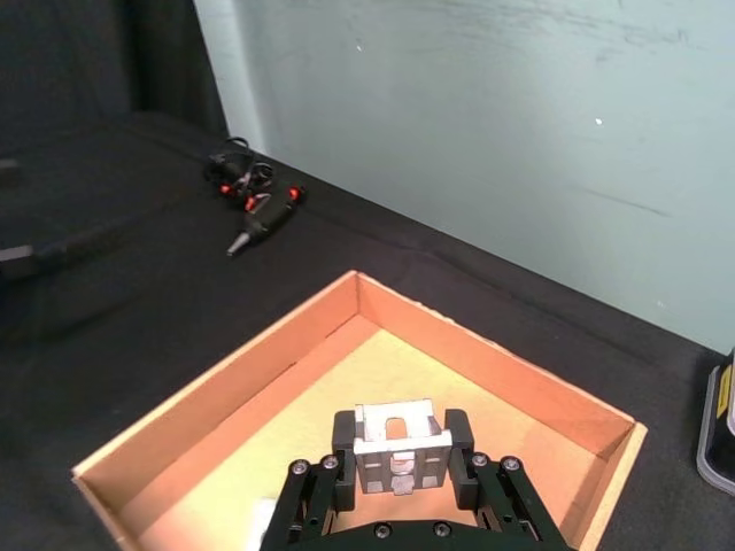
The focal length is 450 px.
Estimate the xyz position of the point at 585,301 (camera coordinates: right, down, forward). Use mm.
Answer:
(171, 19, 353)

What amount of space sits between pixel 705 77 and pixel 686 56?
0.093 ft

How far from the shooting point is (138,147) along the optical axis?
59.8 cm

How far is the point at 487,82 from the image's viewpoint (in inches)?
24.07

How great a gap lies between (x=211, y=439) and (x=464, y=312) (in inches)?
7.78

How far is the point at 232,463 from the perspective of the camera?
25.4 centimetres

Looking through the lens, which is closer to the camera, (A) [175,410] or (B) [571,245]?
(A) [175,410]

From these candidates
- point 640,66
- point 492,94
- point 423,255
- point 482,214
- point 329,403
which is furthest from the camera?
point 482,214

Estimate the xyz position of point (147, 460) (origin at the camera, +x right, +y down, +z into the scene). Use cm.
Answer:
(-11.7, 9.8, 23.9)

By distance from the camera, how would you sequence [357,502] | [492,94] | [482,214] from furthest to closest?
[482,214] → [492,94] → [357,502]

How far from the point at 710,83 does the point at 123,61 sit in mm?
805

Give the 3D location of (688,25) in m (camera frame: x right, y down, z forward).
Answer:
(0.316, -0.247, 0.441)

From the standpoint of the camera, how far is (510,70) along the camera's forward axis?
583 millimetres

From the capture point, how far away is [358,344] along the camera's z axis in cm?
32.2

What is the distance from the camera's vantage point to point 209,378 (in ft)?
0.835

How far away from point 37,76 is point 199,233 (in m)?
0.477

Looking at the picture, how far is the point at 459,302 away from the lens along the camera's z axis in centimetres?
35.7

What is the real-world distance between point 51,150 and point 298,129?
0.471m

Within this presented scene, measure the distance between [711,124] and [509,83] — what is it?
233mm

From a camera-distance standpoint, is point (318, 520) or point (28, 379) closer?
point (318, 520)

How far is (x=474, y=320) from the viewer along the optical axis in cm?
34.1

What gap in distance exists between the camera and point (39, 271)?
0.394 meters
